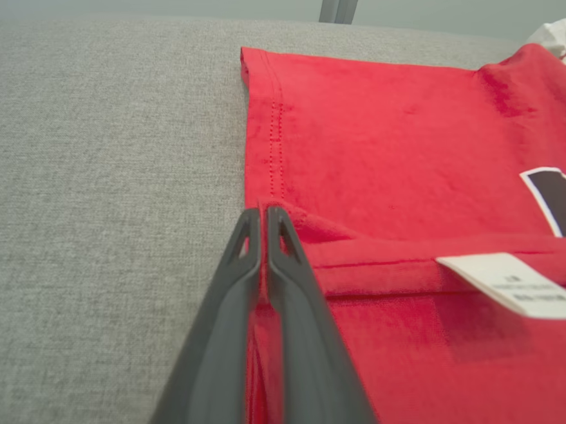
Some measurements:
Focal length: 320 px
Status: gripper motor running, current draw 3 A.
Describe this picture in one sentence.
A dark two-fingered gripper is at the edge of a piece of red fabric with white tags, which lies on a grey textured surface.
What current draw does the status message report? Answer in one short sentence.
The reported current draw is 3 A.
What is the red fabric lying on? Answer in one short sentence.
The red fabric is lying on a grey, fabric-like surface.
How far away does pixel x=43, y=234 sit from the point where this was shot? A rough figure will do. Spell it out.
five inches
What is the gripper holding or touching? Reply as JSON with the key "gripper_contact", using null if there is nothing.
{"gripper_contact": "red fabric"}
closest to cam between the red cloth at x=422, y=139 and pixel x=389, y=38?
the red cloth at x=422, y=139
